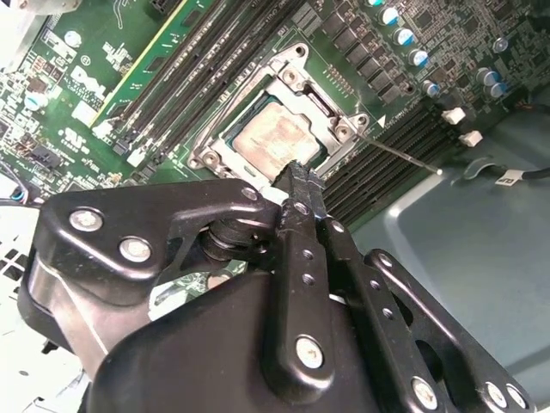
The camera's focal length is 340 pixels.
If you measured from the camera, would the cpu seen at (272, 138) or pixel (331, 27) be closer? pixel (331, 27)
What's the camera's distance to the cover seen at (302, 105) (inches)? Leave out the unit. 8
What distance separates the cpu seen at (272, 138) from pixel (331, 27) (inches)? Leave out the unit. 3
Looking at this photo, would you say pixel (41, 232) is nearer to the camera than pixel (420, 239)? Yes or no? Yes
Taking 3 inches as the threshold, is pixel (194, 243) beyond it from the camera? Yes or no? Yes
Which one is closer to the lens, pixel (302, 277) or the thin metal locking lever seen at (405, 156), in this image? pixel (302, 277)
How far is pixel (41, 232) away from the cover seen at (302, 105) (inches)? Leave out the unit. 6
